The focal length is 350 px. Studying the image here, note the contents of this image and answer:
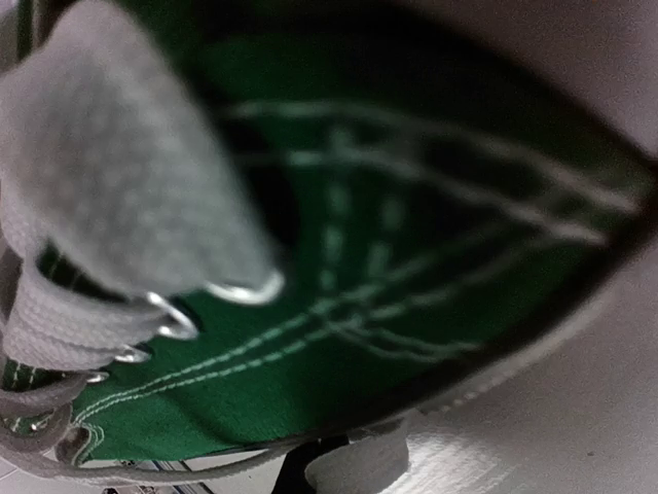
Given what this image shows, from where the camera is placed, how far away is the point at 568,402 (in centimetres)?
4.9

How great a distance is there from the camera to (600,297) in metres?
0.041

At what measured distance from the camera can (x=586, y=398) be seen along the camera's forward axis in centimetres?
4.6

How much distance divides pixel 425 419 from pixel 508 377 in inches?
0.95

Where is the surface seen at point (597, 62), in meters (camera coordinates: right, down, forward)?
(0.034, -0.023, 0.031)

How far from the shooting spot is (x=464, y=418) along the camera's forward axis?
0.064 m

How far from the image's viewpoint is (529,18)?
33 mm

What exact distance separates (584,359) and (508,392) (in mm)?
16

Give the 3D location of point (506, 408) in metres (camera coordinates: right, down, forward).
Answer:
(0.036, 0.031, 0.057)

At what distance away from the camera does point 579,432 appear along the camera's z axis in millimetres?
48

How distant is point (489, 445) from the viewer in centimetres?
6.2

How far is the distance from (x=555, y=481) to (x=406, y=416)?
1.54 inches

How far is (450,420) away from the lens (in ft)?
0.219

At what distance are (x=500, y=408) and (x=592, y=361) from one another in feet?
0.069

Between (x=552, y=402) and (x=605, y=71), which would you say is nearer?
(x=605, y=71)

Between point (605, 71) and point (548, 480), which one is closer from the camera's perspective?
point (605, 71)

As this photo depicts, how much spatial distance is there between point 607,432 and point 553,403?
14 millimetres

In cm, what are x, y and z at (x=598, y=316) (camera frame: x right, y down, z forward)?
(4.3, 1.1, 4.2)

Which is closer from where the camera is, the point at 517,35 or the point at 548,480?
the point at 517,35

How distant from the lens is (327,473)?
0.068 meters
